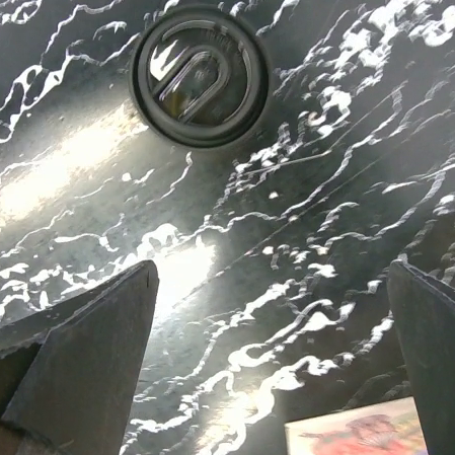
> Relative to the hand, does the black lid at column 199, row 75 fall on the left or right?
Hmm, left.
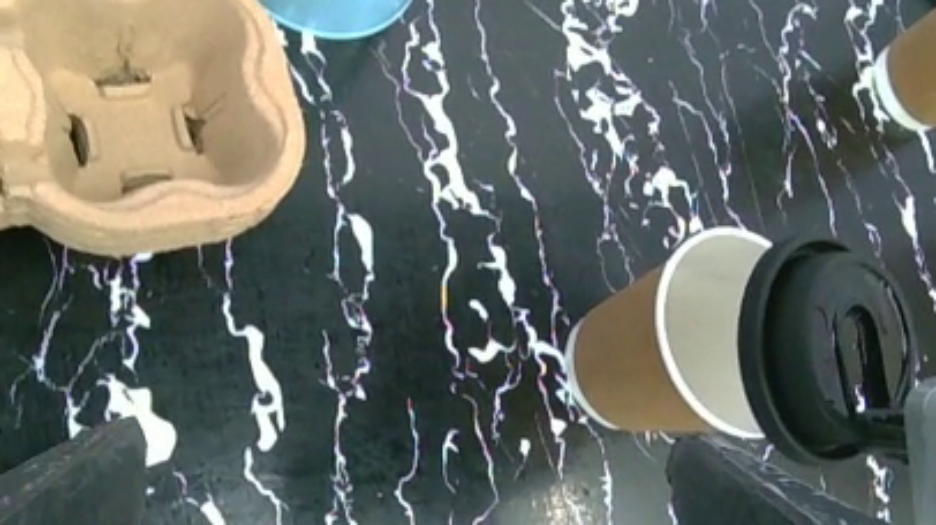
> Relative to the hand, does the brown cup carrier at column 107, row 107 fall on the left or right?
Hmm, left.
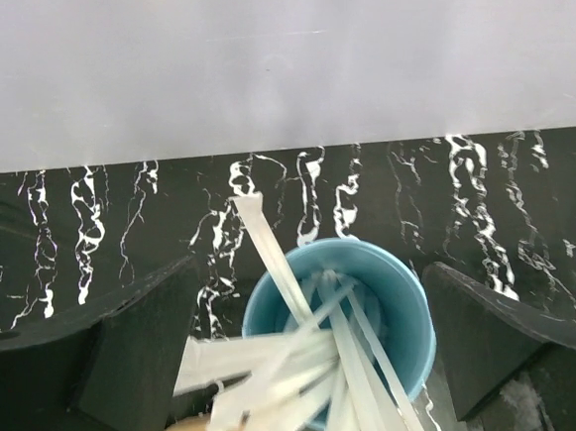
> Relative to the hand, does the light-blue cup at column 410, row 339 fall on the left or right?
Hmm, right.
